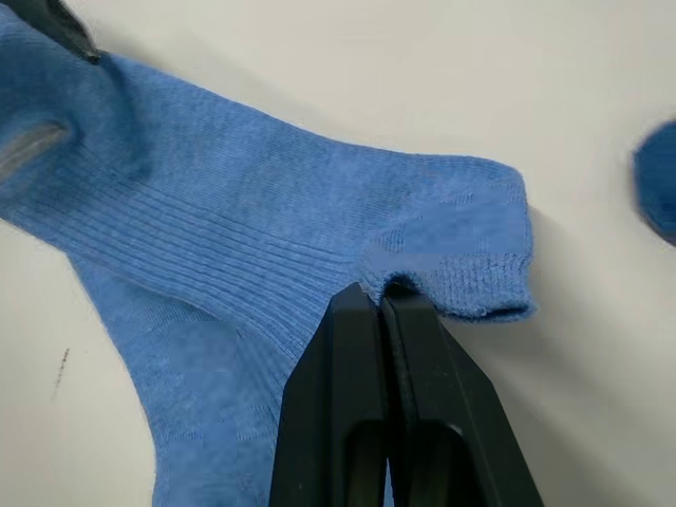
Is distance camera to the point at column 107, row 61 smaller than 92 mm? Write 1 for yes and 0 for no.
0
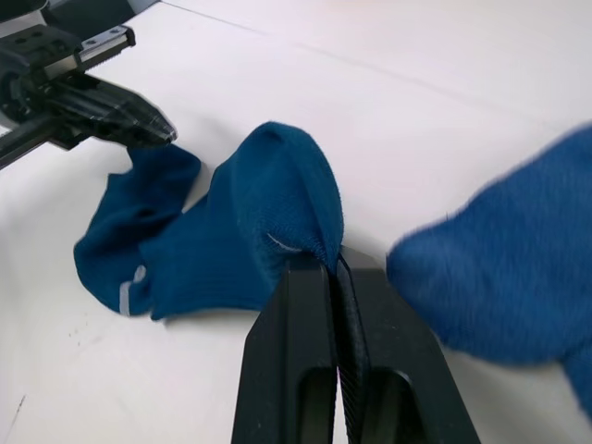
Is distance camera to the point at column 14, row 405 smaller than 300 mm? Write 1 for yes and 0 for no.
1
